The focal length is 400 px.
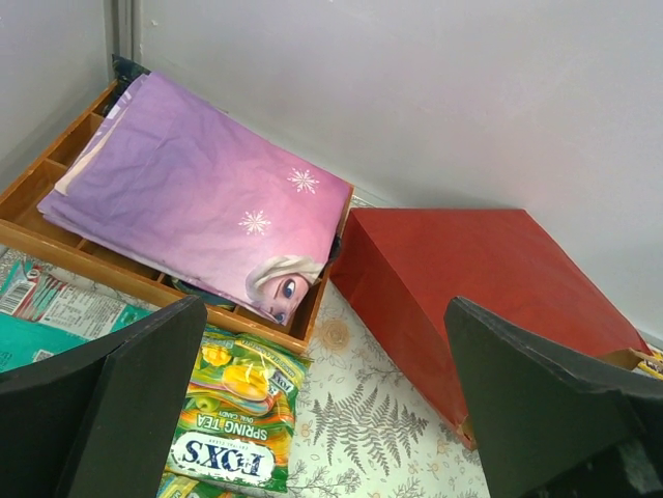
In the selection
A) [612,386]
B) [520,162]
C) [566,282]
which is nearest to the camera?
[612,386]

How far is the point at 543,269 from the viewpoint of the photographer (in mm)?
517

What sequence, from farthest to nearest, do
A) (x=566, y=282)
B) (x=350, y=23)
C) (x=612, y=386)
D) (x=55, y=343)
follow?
(x=566, y=282)
(x=350, y=23)
(x=55, y=343)
(x=612, y=386)

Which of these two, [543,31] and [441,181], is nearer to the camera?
[543,31]

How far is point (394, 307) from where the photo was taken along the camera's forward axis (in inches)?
16.74

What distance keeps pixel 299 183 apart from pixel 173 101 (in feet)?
0.56

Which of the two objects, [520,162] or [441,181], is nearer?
[520,162]

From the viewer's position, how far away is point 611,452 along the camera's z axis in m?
0.06

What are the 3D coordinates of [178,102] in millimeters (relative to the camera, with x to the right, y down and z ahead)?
(-179, -176, 463)

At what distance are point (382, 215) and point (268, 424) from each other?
0.887 ft

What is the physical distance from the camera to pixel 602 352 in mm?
433

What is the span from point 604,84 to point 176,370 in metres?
0.54

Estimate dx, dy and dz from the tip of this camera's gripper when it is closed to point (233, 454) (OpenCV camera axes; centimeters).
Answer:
(-9.3, 17.4, 23.5)

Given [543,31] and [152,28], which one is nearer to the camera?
[543,31]

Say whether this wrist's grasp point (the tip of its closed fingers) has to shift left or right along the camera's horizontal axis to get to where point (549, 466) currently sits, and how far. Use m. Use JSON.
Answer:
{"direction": "right", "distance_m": 0.047}

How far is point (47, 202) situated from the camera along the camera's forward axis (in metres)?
0.40

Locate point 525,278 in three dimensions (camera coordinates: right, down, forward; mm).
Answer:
(234, 29, 487)

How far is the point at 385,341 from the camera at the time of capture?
1.474ft

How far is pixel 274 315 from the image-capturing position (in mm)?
432

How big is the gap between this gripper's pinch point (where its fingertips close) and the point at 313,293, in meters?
0.35

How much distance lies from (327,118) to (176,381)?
510 millimetres

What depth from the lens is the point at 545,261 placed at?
534mm

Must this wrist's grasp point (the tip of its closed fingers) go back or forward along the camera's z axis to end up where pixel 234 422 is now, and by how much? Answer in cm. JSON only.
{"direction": "forward", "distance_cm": 24.7}

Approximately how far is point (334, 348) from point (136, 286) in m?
0.24

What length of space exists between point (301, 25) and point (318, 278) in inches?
11.98

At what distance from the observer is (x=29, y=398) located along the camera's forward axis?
64 millimetres

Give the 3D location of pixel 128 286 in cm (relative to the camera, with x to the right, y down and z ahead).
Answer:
(-21.5, 3.4, 42.0)
